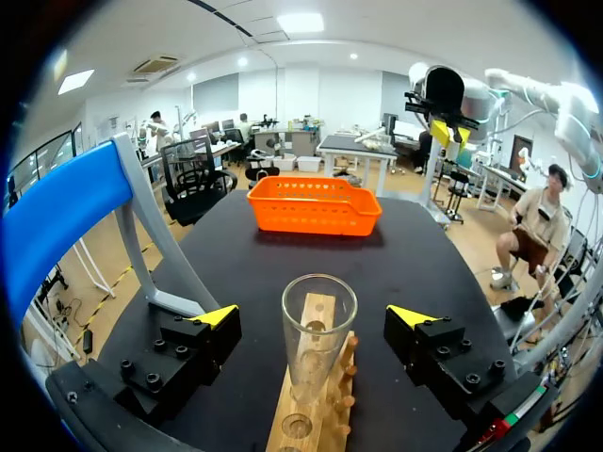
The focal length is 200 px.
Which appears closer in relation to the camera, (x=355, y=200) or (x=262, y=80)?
(x=355, y=200)

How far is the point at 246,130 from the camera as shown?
3771mm

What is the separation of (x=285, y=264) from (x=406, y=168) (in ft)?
16.042

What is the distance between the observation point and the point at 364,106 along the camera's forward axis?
4119mm

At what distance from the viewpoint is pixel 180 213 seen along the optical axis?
119.0 cm

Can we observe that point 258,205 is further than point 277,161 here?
No

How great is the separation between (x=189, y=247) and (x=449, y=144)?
1.704 feet

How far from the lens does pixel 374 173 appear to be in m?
3.617

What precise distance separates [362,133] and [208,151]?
306.6 centimetres

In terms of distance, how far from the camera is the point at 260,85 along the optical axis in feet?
12.945

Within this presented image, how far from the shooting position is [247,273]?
0.344 meters

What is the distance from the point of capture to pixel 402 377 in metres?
0.187

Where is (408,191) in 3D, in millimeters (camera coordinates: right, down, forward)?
(1571, -709, 2899)

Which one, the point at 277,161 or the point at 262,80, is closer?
the point at 277,161

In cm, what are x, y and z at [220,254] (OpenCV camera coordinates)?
(-18.7, 3.9, 38.2)

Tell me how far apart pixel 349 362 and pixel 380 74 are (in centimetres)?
564.1

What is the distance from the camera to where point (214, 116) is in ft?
14.608
